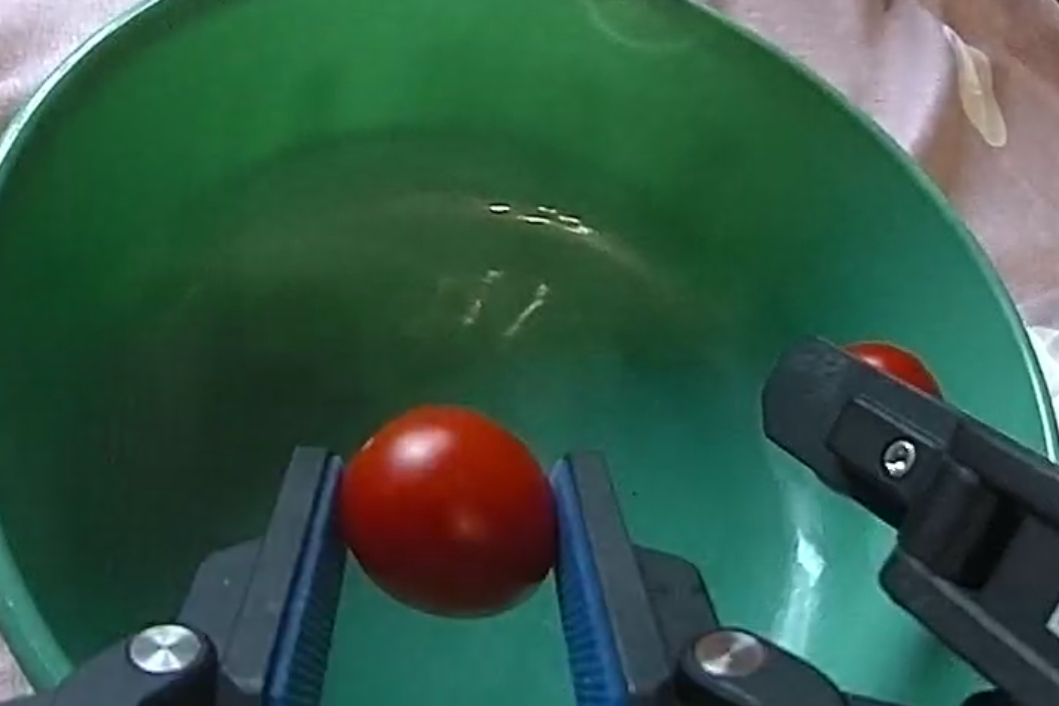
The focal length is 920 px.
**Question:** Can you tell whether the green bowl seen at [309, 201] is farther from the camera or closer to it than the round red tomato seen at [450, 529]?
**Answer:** Farther

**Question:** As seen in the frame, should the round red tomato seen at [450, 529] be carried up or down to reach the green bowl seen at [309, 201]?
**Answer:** Up

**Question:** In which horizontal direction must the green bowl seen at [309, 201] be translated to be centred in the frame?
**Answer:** Right

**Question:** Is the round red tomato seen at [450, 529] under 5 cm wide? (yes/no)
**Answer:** Yes

